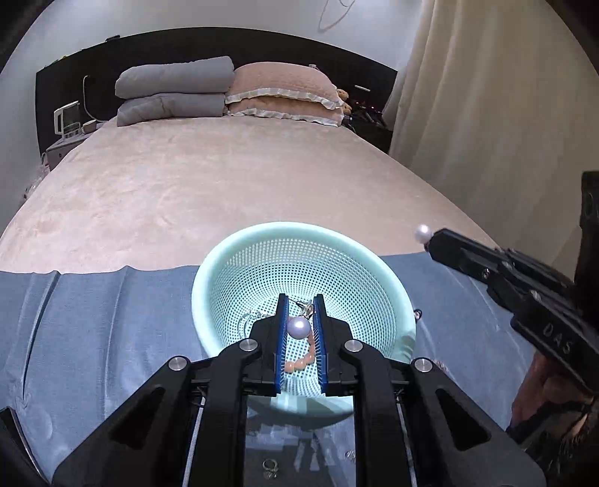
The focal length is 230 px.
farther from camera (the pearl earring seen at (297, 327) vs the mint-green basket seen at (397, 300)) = The mint-green basket.
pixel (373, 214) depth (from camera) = 483 millimeters.
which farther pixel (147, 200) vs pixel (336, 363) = Pixel (147, 200).
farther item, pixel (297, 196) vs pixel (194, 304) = Pixel (297, 196).
